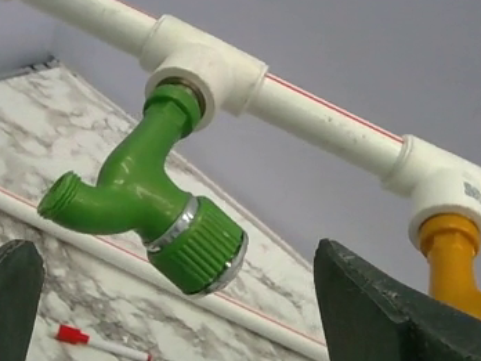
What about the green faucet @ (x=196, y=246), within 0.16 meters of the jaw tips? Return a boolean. true
